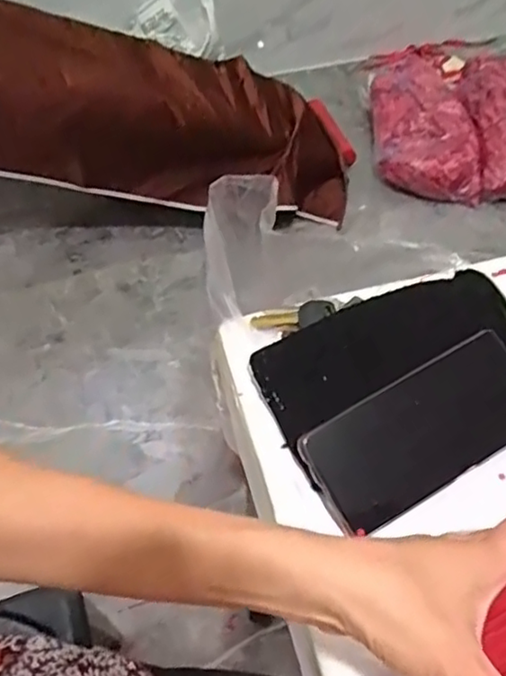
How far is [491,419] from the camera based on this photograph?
440 millimetres

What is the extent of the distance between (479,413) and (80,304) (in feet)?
3.80

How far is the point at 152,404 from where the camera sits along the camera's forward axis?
1.35 metres

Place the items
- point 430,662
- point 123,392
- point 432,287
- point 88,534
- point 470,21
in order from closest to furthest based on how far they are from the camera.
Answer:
point 430,662 < point 88,534 < point 432,287 < point 123,392 < point 470,21

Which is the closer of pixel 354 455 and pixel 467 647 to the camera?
pixel 467 647

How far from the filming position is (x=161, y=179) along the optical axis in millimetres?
1378

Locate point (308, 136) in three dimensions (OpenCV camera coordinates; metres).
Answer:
(0.135, -0.488, 1.542)

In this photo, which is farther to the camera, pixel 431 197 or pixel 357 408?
pixel 431 197

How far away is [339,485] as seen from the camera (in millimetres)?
421

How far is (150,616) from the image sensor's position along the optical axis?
3.845 feet

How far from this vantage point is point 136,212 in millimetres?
1754

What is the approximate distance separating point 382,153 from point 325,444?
4.775ft

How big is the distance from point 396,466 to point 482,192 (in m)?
1.39

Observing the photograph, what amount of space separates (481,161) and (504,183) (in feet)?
0.27

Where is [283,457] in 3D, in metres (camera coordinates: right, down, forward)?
(0.022, 0.085, 0.449)

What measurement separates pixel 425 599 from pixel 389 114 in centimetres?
168.4

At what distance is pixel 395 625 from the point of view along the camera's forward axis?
25.4cm

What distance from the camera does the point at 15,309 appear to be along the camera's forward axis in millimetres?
1490

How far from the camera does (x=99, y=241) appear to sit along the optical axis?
1559 mm

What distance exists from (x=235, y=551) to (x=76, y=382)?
3.903 ft

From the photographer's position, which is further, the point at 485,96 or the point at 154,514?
the point at 485,96

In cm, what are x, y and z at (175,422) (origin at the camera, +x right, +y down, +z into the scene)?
(-16.4, 17.8, 134.3)

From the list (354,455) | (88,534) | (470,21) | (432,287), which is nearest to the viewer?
(88,534)
